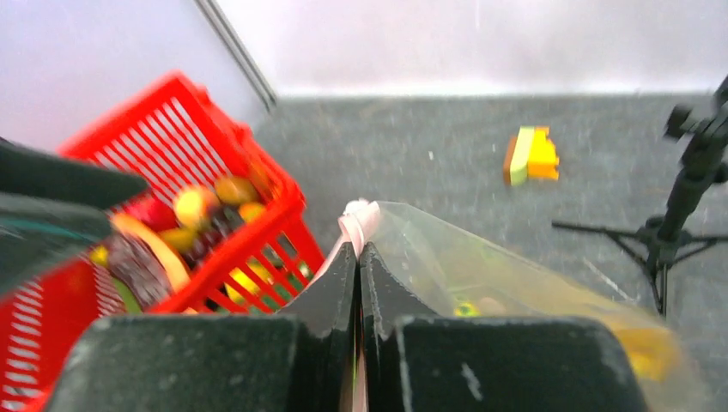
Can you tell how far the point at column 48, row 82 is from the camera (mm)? Its depth is about 608 millimetres.
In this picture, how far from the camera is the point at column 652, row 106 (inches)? 20.2 inches or so.
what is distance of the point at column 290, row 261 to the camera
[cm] The camera is 34.7 centimetres from the point at column 290, row 261.
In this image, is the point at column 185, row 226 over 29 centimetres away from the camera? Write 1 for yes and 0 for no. 1
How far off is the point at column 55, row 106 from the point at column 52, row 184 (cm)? Somewhere around 54.7 centimetres.
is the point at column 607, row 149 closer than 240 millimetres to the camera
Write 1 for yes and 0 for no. 0
